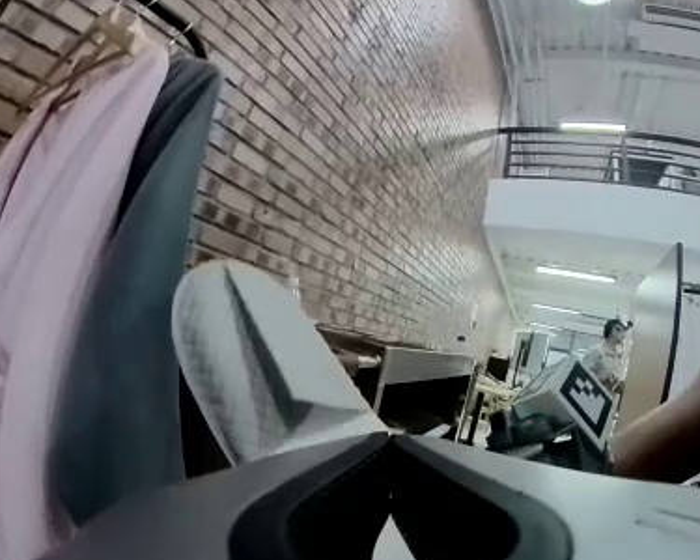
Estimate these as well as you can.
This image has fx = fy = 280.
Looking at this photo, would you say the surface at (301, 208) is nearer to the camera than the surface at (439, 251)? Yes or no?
Yes
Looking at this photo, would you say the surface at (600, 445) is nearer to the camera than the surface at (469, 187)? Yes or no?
Yes
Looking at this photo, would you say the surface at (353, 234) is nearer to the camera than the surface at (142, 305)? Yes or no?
No
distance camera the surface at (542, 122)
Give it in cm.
398.3 cm
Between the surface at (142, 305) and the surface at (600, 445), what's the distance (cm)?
38.5 cm
